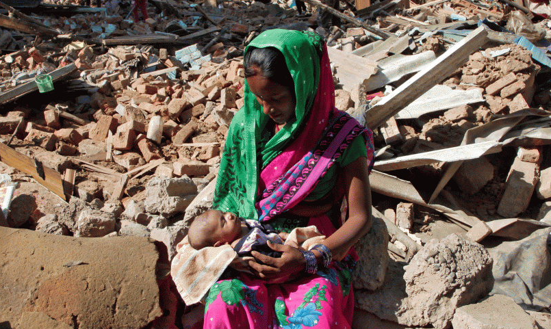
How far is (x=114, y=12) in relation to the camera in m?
12.9

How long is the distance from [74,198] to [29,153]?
64.6 inches

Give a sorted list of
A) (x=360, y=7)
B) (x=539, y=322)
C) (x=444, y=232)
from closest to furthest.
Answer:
(x=539, y=322) < (x=444, y=232) < (x=360, y=7)

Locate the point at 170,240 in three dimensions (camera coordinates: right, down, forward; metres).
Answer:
(-0.67, 0.49, 2.52)

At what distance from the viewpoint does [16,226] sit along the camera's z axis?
9.84ft

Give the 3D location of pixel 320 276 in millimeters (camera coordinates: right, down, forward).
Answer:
(217, 542, 1929)

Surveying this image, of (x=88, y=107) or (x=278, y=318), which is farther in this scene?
(x=88, y=107)

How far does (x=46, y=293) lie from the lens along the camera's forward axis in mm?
1940

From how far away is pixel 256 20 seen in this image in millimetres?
12851

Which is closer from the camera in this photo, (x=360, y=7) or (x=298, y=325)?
(x=298, y=325)

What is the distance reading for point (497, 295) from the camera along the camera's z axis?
2.27m

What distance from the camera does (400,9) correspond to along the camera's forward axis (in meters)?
12.0

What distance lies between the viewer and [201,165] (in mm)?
4051

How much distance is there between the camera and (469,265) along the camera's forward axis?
7.29 feet

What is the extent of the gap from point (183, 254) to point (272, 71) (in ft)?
3.33

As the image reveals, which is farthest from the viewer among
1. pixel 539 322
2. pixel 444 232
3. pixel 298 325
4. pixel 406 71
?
pixel 406 71

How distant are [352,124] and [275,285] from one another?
36.8 inches

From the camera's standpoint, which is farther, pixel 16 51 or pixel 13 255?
pixel 16 51

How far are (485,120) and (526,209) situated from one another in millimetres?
1313

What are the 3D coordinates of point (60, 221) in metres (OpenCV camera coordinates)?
(-1.59, 0.42, 2.89)

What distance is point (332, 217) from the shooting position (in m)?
2.31

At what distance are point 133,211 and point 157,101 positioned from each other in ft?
10.4

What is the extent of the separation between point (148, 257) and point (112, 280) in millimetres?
217
